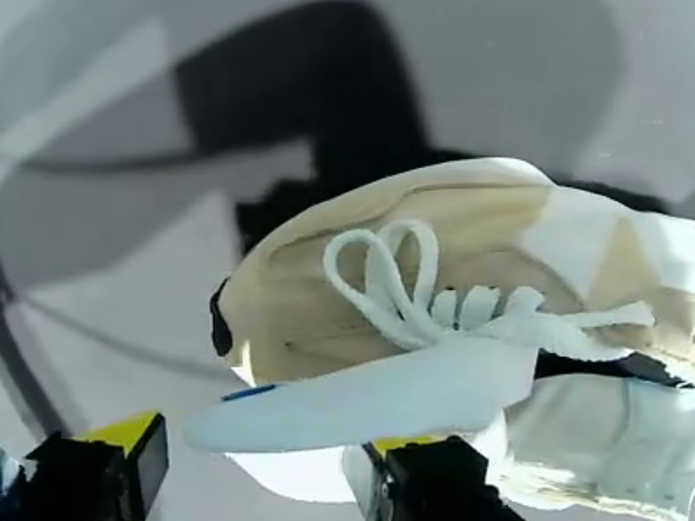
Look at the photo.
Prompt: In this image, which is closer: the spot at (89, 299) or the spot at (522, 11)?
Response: the spot at (522, 11)

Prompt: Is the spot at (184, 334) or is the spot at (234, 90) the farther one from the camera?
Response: the spot at (184, 334)

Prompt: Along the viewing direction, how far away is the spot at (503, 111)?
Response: 14.7cm

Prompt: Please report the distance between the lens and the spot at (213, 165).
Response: 17.4cm

